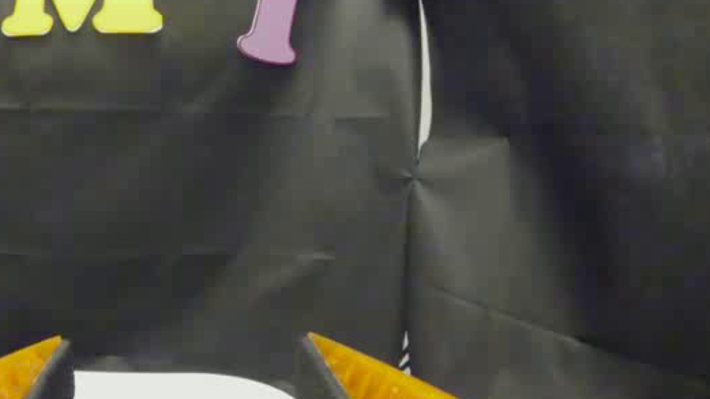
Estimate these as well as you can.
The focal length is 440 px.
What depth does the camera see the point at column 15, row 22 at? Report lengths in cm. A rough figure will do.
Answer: About 72 cm.
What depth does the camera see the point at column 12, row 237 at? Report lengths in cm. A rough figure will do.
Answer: About 84 cm.
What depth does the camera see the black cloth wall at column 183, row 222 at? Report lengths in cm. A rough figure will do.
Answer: About 104 cm.
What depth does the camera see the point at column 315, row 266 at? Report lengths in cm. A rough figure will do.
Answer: About 117 cm.
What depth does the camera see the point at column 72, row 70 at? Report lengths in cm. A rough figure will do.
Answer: About 82 cm.
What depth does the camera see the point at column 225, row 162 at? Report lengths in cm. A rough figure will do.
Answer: About 105 cm.
